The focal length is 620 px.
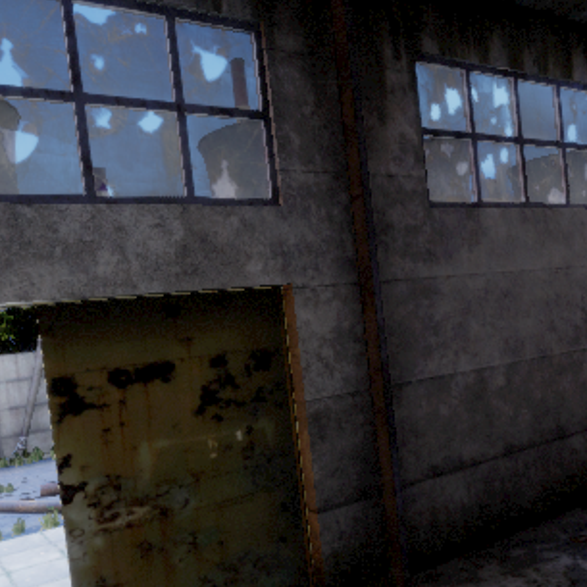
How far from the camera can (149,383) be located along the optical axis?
6.28m

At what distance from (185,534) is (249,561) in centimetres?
90

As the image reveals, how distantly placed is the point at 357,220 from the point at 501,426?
385cm

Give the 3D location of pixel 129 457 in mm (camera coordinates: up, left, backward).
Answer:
(-1708, 1695, -6056)

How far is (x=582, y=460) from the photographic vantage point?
1023 cm

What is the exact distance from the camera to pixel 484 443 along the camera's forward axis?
889 centimetres

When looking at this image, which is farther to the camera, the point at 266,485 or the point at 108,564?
the point at 266,485

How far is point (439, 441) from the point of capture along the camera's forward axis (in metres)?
8.38

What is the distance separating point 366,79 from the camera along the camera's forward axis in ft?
27.2

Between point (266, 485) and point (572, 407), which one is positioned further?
point (572, 407)

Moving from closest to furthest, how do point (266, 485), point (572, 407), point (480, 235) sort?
point (266, 485)
point (480, 235)
point (572, 407)

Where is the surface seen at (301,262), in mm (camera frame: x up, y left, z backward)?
(310, -58, -7360)

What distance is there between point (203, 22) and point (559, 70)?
21.3ft

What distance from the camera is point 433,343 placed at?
27.9ft

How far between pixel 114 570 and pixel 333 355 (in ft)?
11.4

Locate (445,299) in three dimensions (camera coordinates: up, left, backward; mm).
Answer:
(-147, -2044, -8738)

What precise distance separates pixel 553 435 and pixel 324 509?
4.57 meters

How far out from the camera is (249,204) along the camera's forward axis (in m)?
7.11

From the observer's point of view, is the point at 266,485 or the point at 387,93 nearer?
the point at 266,485

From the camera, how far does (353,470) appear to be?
24.5ft

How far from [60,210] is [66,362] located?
145 cm

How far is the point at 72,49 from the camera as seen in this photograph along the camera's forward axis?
6.11 m

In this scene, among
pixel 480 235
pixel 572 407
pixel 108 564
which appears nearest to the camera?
pixel 108 564
